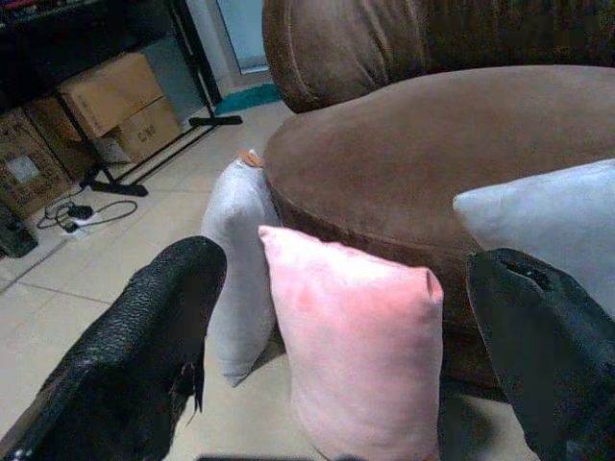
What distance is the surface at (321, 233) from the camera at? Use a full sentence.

The distance between the lens and the surface at (321, 233) is 56.6 cm.

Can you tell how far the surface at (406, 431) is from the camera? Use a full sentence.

Seen from the camera, the surface at (406, 431) lies at a depth of 48.0 cm.

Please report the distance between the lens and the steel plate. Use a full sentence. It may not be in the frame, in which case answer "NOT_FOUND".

NOT_FOUND

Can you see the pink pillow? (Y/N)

Y.

